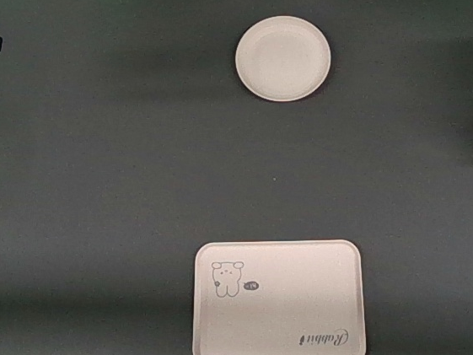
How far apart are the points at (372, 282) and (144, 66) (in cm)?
63.7
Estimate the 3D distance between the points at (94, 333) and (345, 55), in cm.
72.9
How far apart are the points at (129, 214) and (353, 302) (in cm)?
45.3
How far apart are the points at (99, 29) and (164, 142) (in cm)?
30.9
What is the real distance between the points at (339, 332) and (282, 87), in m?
0.49
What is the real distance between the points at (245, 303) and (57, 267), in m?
0.36
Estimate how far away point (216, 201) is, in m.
1.07
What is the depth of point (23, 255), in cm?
104.2
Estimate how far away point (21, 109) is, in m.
1.15
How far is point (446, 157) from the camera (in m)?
1.07
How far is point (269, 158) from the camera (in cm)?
109.0
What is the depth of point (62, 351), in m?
0.98
